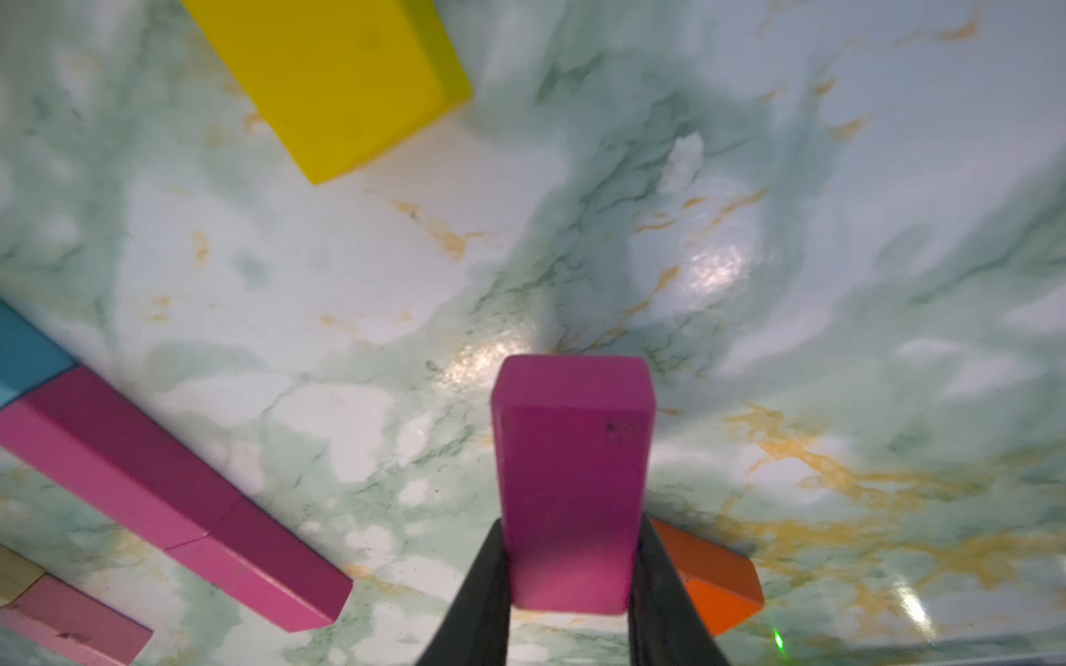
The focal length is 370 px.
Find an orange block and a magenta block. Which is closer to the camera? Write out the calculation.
Orange block: at (719, 576), depth ≈ 12.0 cm
Magenta block: at (572, 405), depth ≈ 6.2 cm
Depths: 6.2 < 12.0
Answer: magenta block
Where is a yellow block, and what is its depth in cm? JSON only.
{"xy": [350, 70], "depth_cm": 5.7}
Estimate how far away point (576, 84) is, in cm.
6.8
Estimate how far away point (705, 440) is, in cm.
10.7
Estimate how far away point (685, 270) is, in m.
0.083
